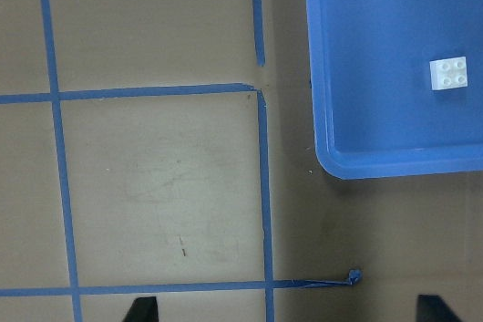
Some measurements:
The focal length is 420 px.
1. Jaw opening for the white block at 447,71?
about 3.7cm
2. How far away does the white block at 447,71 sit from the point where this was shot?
about 46.1cm
